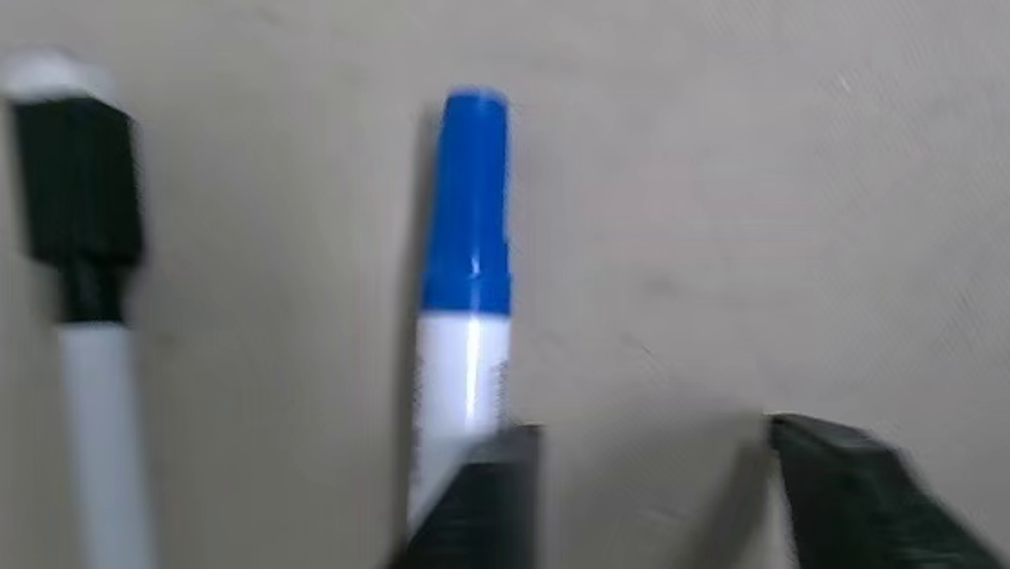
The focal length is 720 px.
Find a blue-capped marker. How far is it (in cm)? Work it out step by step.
Pixel: (462, 340)
Edges: (421, 309), (509, 314)
Size in the image = sqrt((509 - 421)**2 + (314 - 309)**2) = 88 px
True size ~ 1.3 cm
Depth = focal length * true size / size in the image = 720 * 1.3 / 88 = 10.6 cm
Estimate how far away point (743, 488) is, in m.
0.112
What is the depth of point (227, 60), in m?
0.109
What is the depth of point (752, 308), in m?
0.110
